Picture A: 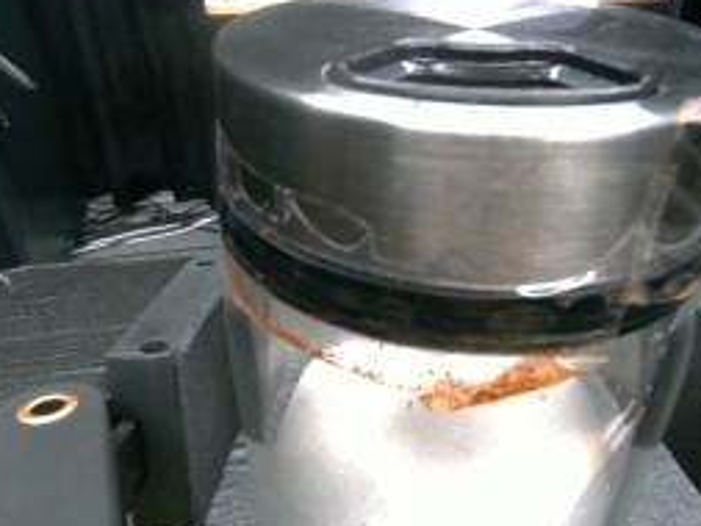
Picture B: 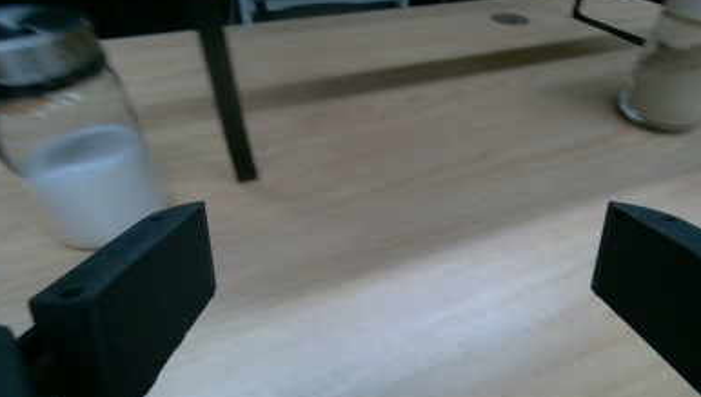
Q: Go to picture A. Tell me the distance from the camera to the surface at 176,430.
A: Roughly 0.077 m from the viewpoint.
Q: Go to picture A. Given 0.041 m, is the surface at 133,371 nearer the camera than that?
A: nope
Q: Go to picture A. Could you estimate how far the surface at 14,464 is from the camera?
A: That's 0.063 m.
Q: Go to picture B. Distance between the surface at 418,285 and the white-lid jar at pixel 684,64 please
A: approx 0.324 m
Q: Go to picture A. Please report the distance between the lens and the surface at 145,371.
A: I'd estimate 0.074 m.
